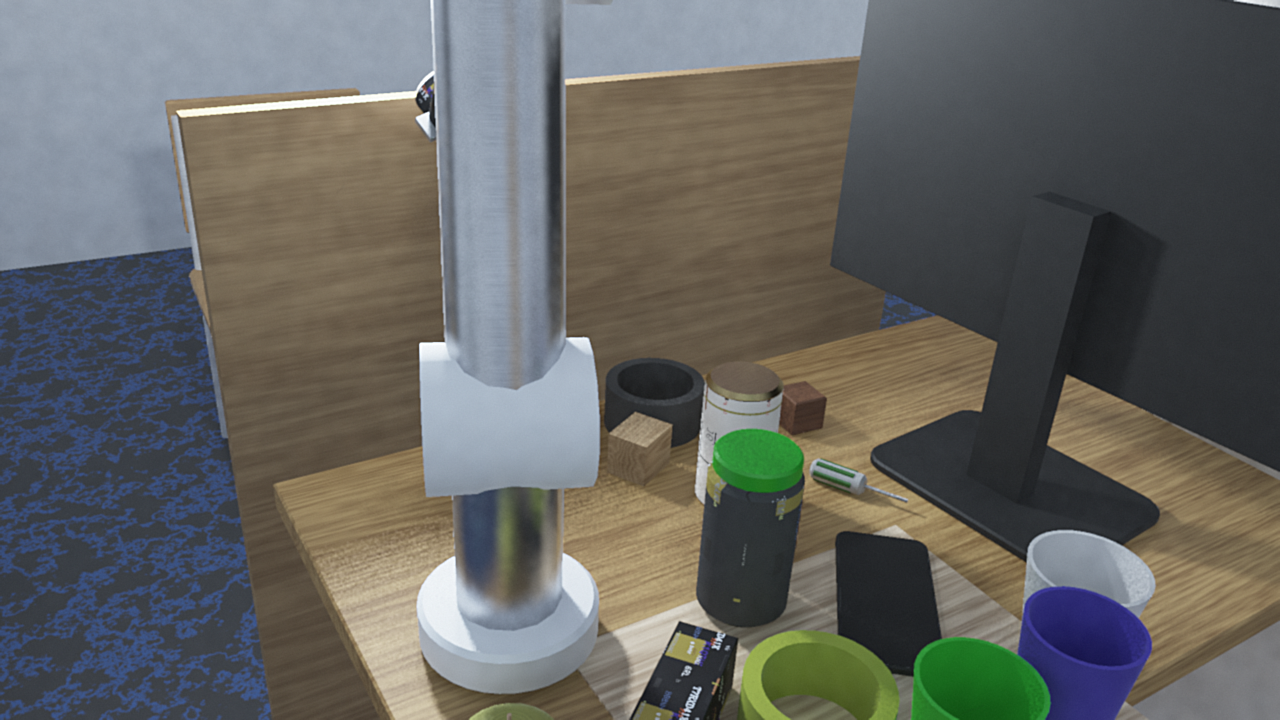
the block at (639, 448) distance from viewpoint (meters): 0.92
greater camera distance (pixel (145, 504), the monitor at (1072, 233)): pixel (145, 504)
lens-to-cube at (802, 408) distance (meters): 1.01
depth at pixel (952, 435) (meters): 1.02
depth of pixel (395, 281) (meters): 1.04
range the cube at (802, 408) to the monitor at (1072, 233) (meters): 0.31
